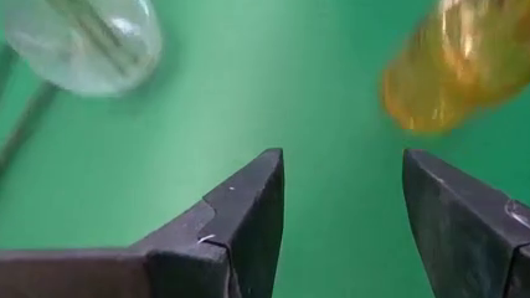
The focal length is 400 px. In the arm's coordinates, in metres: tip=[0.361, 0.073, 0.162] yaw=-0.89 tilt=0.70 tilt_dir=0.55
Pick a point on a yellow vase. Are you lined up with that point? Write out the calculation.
Yellow vase: pixel (469, 61)
Spot straight below the gripper: (298, 211)
Offset right in the image ≈ 0.074 m
Offset up in the image ≈ 0.062 m
Image right, in the arm's axes = (cos(yaw), sin(yaw)) = (cos(-0.89), sin(-0.89)) = (0.629, -0.777)
Image up, in the arm's axes = (-sin(yaw), cos(yaw)) = (0.777, 0.629)
Move = offset right × image right + offset up × image up = 0.074 × (0.629, -0.777) + 0.062 × (0.777, 0.629) = (0.095, -0.019) m
New position = tip + move = (0.361, 0.073) + (0.095, -0.019) = (0.456, 0.054) m
Length of the move = √(0.095² + (-0.019)²) = 0.097 m
Lined up (within 0.02 m)? 0.097 ≥ 0.02, so no
